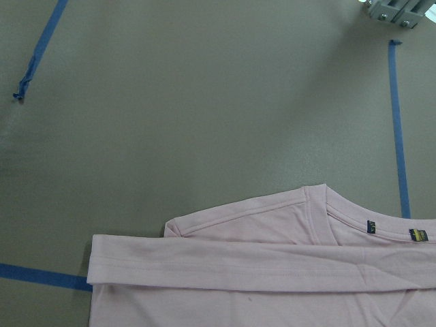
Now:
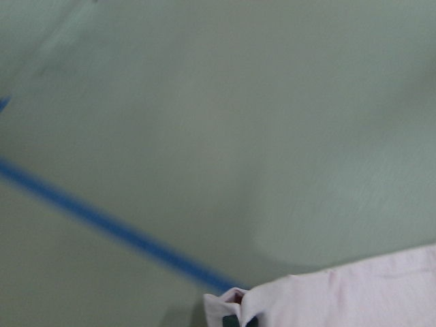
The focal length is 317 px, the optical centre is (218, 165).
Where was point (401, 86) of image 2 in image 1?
[299, 86]
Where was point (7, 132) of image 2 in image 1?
out of view
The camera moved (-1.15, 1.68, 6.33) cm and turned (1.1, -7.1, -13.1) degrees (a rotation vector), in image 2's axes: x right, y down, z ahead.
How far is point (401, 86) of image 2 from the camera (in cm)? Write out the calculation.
Match in image 1: (299, 86)
Lens distortion: small
Without the rotation = (299, 86) rotated by (-1.1, 7.1, 13.1) degrees = (358, 115)
Parallax in x = 358 - 401 = -43 px
Pixels from centre = 358 - 218 = 140 px
Depth = (focal length * move right - pixels from centre * move ahead) / parallax = (317 * (-1.15) - 140 * 6.33) / (-43) = (-364.55 - 886.2) / (-43) = -1250.75 / (-43) = 29.1 cm
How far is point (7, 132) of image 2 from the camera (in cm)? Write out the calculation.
Match in image 1: out of view, so can't triangulate
Depth by eye ≈ 21.8 cm
